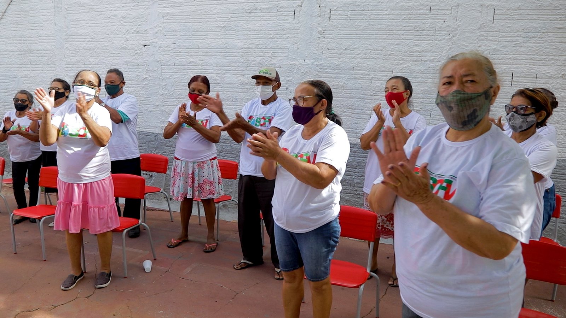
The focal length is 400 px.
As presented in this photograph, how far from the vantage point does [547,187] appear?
11.4 ft

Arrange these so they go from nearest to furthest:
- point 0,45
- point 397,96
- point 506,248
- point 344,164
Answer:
point 506,248 < point 344,164 < point 397,96 < point 0,45

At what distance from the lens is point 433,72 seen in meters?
4.57

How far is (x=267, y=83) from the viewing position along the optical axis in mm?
3869

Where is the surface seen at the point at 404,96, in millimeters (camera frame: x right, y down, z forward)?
(1106, -573, 3646)

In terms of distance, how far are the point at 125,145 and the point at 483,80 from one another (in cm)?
416

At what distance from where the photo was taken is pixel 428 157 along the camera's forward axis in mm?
1506

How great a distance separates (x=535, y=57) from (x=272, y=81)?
2836 mm

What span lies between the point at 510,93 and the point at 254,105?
2.82 m

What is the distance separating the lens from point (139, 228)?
5039 millimetres

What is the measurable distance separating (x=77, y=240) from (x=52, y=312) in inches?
24.2

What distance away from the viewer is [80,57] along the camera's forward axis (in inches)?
259

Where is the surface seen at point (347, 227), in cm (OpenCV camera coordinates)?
(50, 53, 308)

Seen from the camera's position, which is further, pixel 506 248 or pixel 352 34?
pixel 352 34

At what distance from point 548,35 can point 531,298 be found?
2676 mm

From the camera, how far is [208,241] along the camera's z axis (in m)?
4.47

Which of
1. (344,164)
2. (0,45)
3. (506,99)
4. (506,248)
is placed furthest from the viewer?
(0,45)

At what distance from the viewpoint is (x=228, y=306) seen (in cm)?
327

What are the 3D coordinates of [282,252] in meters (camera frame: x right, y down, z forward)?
(0.00, 0.59, 2.51)

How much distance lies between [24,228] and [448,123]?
5.47 meters

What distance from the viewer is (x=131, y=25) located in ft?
20.1

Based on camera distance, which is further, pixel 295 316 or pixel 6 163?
pixel 6 163

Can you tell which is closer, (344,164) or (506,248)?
(506,248)
